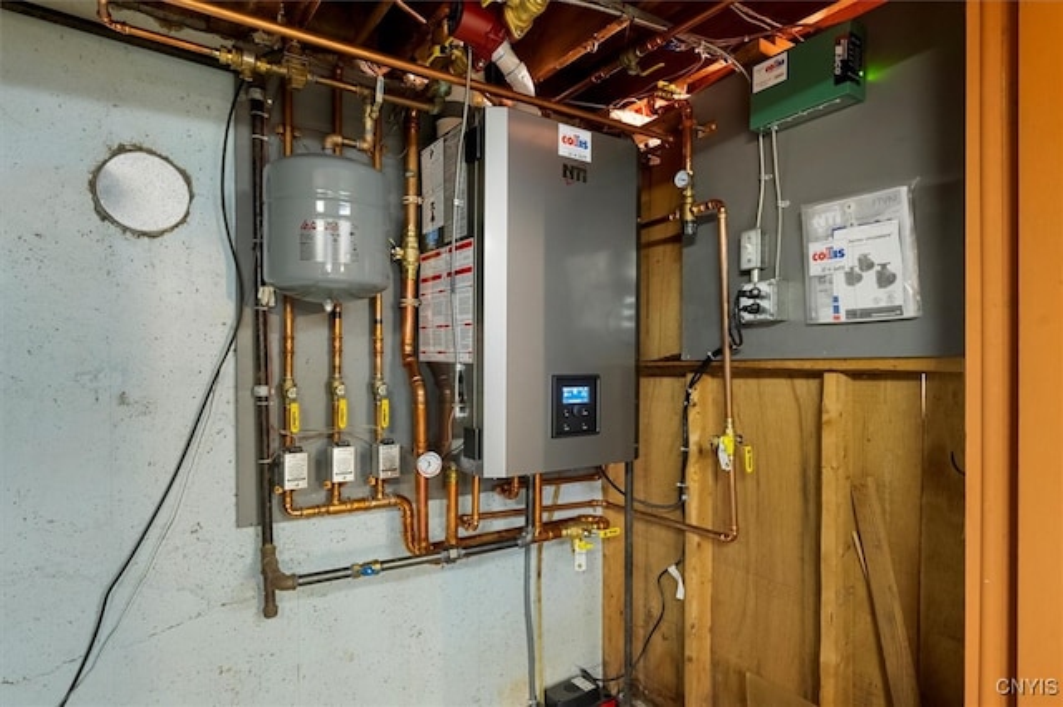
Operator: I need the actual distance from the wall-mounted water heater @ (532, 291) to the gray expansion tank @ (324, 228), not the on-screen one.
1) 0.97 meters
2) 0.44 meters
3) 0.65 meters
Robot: 2
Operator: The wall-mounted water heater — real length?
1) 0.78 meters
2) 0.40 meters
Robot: 1
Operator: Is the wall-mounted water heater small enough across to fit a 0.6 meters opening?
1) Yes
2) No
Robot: 1
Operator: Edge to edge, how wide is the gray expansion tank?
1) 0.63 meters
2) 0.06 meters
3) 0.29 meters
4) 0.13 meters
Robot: 3
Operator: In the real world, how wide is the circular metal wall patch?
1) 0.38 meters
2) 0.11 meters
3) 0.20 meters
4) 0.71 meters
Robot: 3
